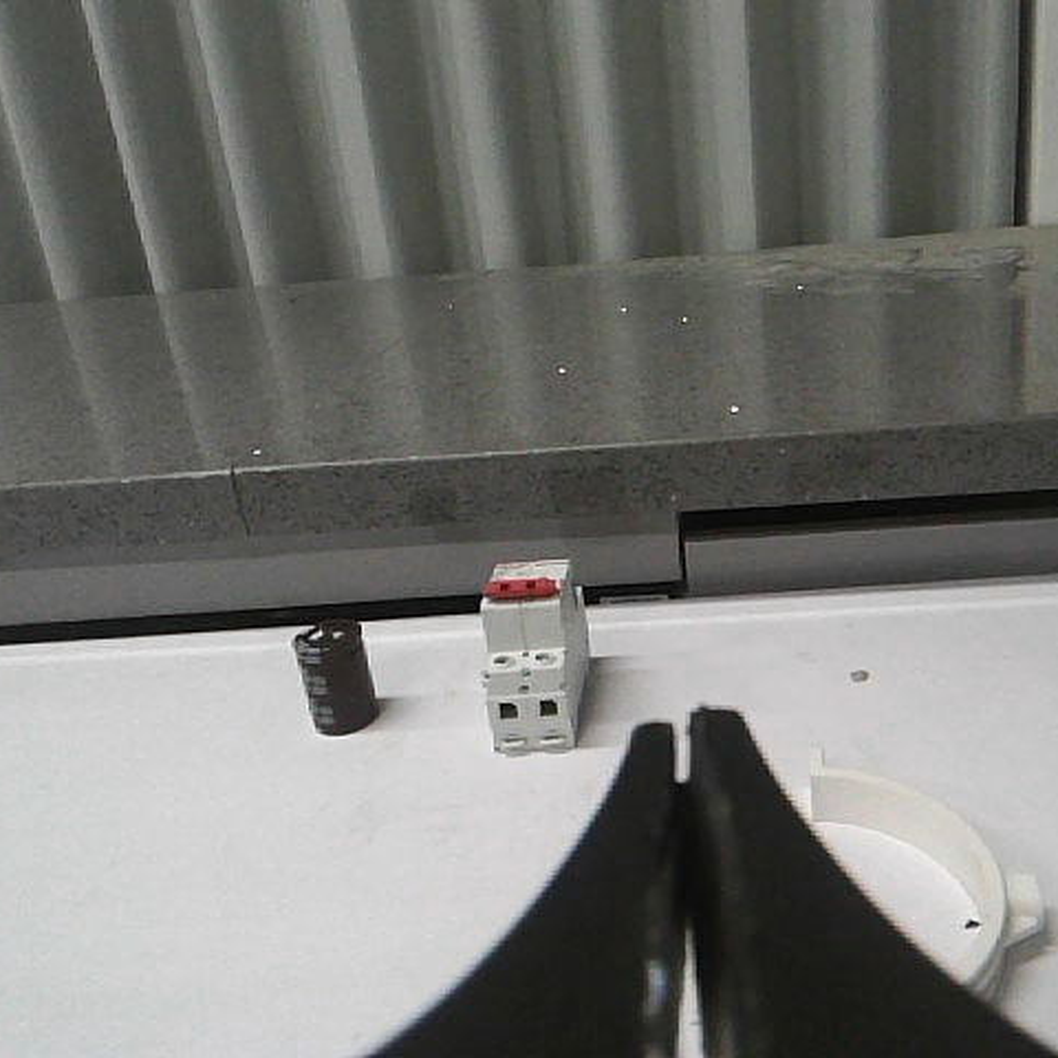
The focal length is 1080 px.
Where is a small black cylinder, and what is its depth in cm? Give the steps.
Pixel: (336, 677)
Edge pixels: (324, 621), (348, 733)
Apparent size = √((348 - 324)² + (733 - 621)²) = 115 px
True size ≈ 5.4 cm
Depth = focal length × true size / apparent size = 1080 × 5.4 / 115 = 50.7 cm
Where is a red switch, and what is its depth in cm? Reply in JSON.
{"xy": [527, 589], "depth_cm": 47.4}
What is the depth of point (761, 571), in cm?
60.6
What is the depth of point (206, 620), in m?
0.616
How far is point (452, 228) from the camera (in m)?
1.154
